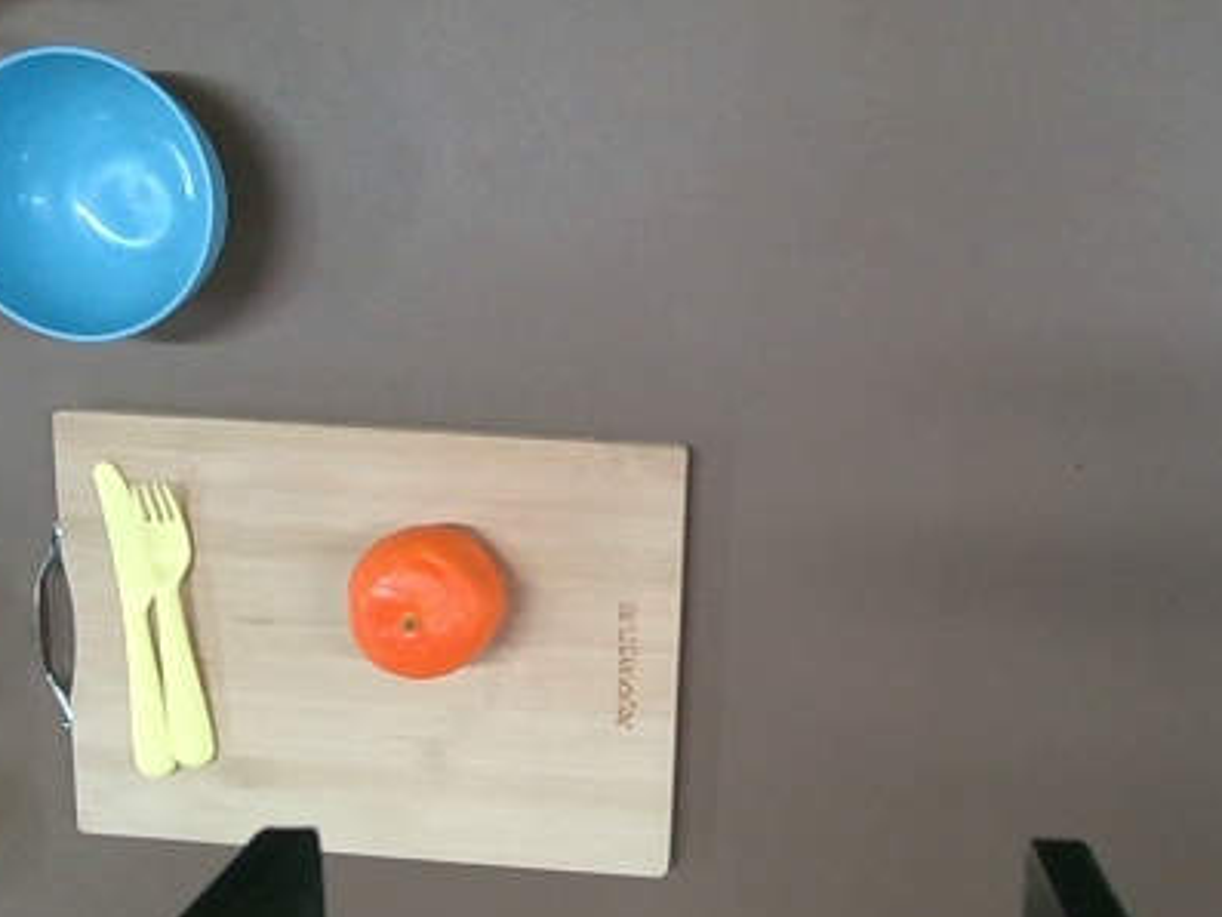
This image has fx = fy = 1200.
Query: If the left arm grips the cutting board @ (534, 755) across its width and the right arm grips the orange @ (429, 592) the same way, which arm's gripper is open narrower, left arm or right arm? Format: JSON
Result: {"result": "right arm"}
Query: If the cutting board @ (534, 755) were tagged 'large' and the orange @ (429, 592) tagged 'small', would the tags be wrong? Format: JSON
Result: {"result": "no"}
